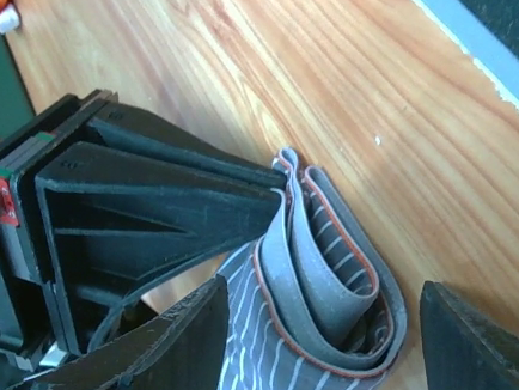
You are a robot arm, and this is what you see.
TCP lateral offset to the striped cloth located at 318,320 ... Left 2 mm.
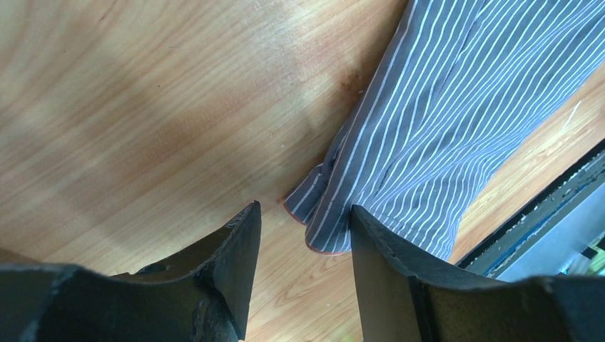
TCP lateral offset to the striped cloth located at 488,60 ... Right 103 mm.
